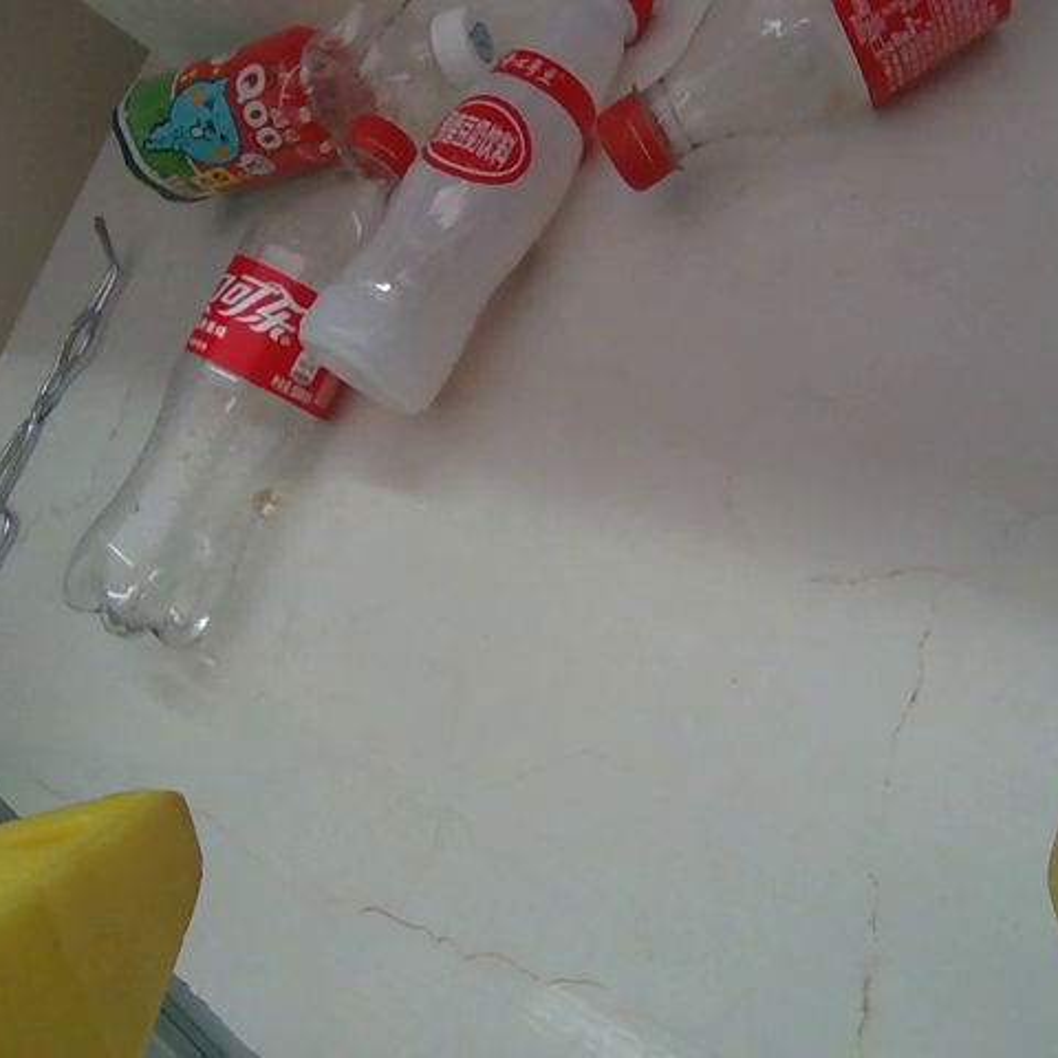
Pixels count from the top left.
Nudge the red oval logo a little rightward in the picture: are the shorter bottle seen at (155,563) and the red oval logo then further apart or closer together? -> further apart
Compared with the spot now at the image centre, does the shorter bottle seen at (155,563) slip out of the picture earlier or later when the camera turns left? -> later
